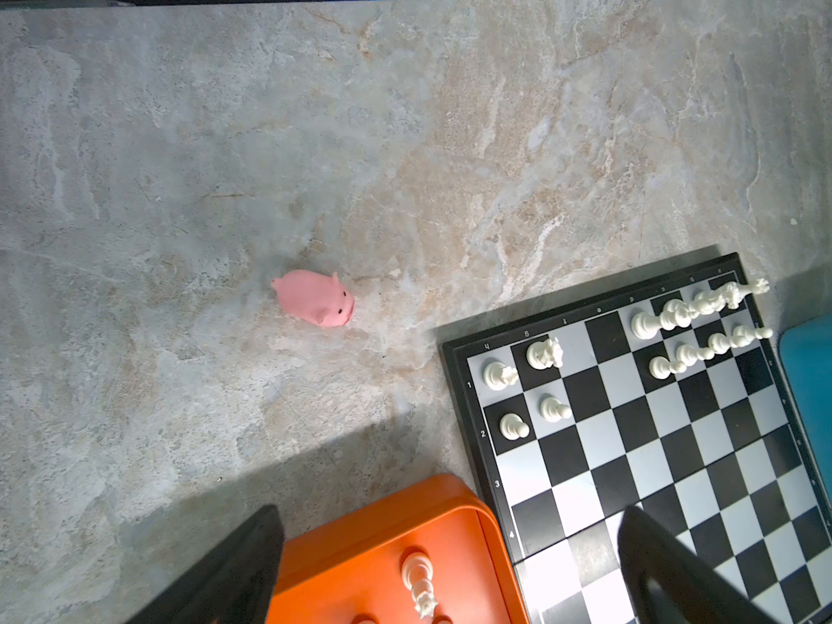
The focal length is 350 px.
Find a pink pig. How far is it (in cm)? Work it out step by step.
Position in the image: (314, 298)
Edges: (276, 293), (354, 304)
Size in the image = √((354 − 276)² + (304 − 293)²) = 79 px
True size ≈ 4.7 cm
Depth = focal length × true size ÷ size in the image = 350 × 4.7 ÷ 79 = 20.8 cm
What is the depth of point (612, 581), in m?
0.241
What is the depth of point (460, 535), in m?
0.236
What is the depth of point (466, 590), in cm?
23.2
